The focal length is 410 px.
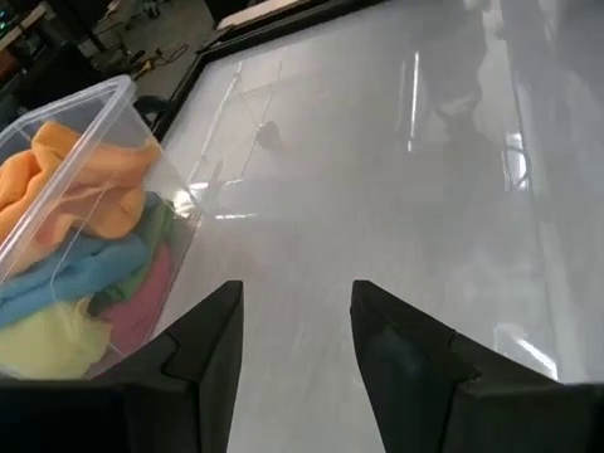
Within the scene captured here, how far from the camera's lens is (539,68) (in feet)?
1.206

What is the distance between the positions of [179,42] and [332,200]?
11.975ft

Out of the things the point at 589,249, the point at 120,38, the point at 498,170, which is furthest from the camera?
the point at 120,38

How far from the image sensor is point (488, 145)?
0.334 m

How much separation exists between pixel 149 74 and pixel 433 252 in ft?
11.933

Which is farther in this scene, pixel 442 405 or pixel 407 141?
pixel 407 141

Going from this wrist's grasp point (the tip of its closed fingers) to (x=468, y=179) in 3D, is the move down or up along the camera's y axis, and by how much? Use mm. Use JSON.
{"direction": "up", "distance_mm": 56}

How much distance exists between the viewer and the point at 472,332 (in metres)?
0.249

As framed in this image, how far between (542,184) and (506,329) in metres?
0.112

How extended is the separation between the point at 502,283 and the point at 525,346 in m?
0.041

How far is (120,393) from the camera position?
3.2 centimetres

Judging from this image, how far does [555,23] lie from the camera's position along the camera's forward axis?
39.6 centimetres

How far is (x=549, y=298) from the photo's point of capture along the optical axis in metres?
0.245

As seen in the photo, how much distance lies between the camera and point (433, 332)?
0.077 metres

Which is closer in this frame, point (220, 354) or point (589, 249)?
point (220, 354)

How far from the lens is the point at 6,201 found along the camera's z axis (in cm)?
29.8

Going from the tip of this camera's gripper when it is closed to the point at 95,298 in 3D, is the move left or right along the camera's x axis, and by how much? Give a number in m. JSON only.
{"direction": "left", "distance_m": 0.156}

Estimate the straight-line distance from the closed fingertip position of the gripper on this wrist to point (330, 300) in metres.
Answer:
0.195

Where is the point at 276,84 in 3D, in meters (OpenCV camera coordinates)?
(-0.036, -0.188, 0.542)

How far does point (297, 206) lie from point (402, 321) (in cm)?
29.8

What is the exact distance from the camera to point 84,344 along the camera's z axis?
285mm

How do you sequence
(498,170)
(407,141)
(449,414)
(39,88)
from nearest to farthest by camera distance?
(449,414)
(498,170)
(407,141)
(39,88)

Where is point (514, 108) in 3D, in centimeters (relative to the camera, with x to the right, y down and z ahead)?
(17.2, -9.6, 34.9)

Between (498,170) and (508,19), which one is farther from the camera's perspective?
(508,19)

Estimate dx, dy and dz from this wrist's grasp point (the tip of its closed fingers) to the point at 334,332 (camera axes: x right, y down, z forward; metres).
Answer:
(0.021, 0.053, 0.173)

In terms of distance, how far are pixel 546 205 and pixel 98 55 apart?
4.488 metres

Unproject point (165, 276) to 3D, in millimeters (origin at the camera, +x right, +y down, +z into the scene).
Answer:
(-127, 46, 367)
